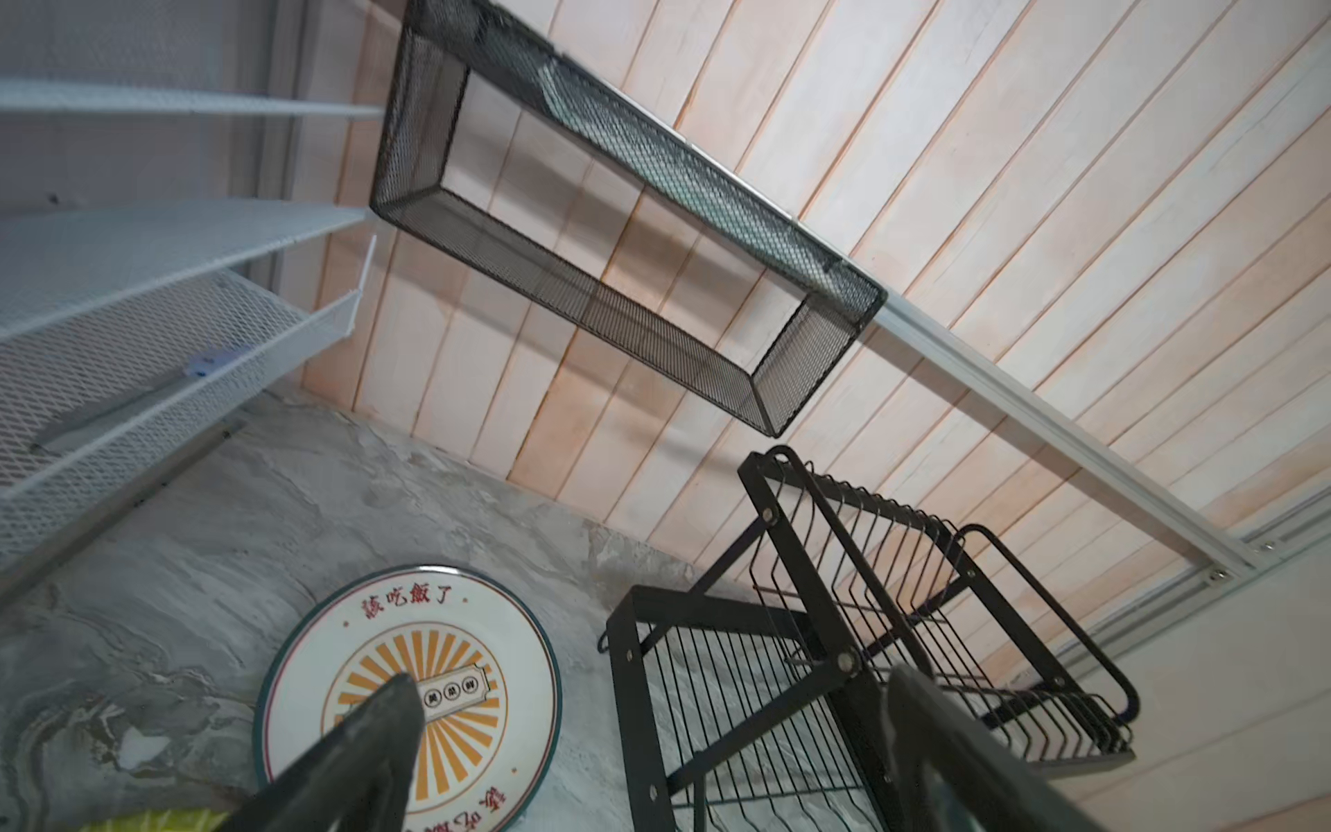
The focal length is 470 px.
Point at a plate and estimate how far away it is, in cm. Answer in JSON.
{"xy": [437, 622], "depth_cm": 39.0}
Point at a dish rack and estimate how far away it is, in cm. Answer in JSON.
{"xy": [755, 663], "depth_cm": 55.0}
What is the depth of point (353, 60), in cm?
38.2
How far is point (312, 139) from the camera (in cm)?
40.7
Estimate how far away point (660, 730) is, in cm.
42.9
